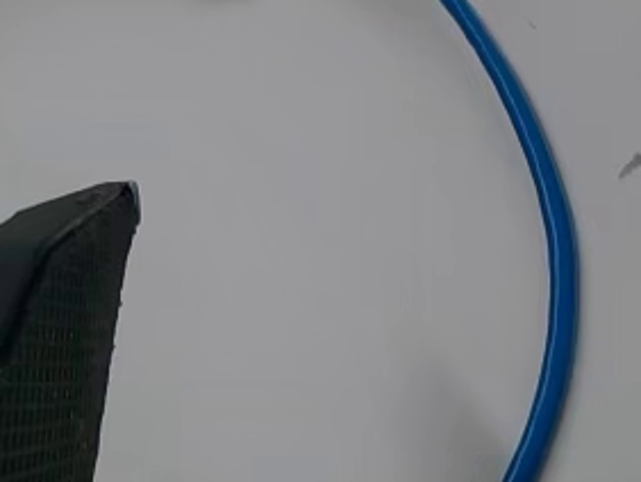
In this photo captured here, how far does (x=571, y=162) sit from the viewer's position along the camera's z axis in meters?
0.195

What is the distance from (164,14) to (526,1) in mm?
113

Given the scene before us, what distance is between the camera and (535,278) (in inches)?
7.42

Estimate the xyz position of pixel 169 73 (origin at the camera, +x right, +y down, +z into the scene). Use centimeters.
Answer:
(-4.4, -4.9, 25.8)

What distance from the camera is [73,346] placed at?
81 millimetres

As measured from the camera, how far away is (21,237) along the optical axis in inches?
3.13

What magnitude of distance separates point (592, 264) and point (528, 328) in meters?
0.018

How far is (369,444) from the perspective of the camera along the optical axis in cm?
18.8

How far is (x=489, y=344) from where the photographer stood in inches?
7.33

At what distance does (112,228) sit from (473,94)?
13.7 centimetres

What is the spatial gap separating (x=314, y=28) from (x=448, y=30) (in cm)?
3.9

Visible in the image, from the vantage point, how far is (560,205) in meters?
0.189

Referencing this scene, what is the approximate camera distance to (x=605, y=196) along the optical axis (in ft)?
0.621

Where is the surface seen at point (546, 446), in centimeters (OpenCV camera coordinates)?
(4.2, 3.8, 17.3)

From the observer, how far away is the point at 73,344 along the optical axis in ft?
0.267

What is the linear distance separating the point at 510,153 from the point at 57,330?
0.145 meters

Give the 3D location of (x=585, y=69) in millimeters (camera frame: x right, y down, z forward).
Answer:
(61, -40, 204)
